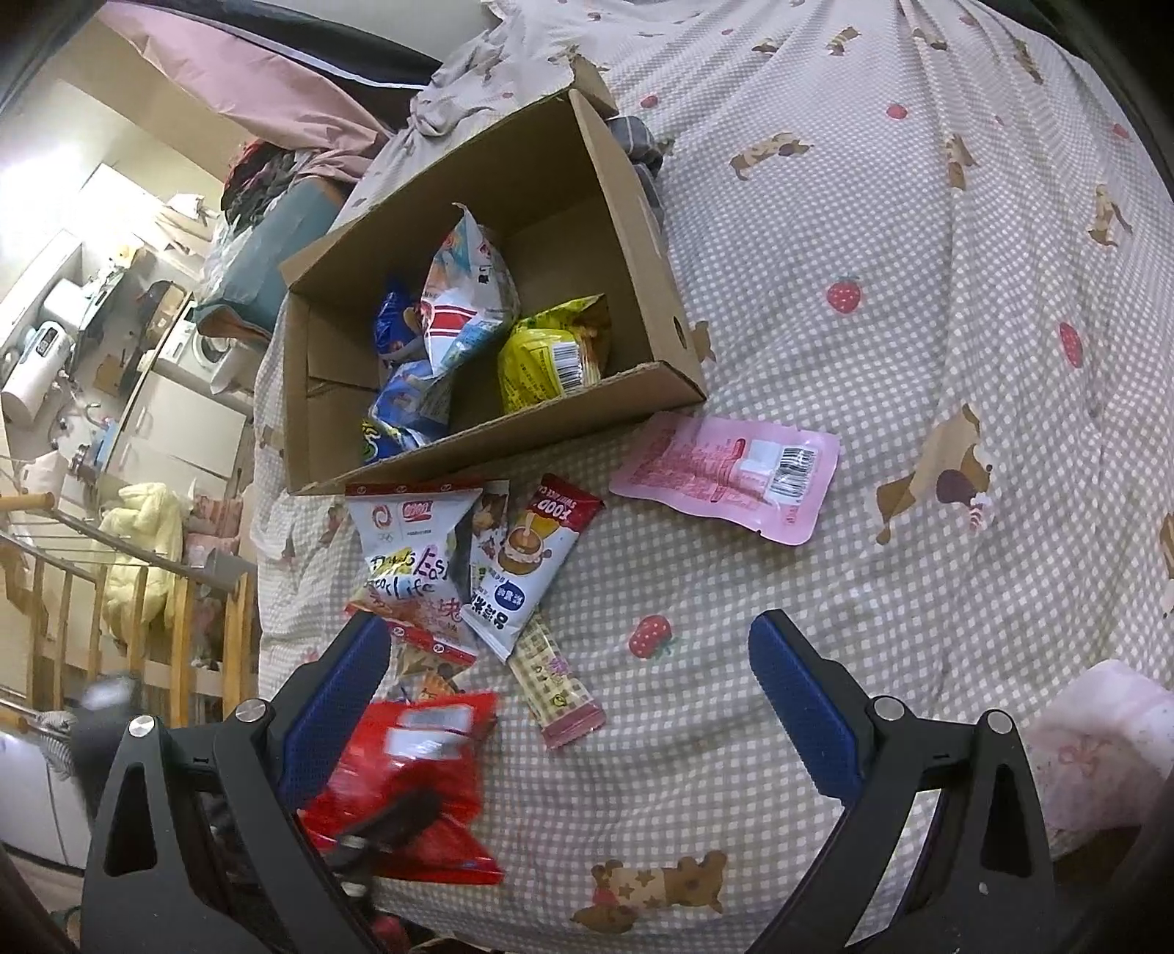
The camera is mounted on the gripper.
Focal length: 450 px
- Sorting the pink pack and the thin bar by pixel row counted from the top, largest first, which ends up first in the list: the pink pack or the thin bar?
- the thin bar
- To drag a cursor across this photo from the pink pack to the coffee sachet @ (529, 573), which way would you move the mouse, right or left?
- left
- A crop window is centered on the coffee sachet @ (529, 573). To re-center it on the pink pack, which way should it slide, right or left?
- right
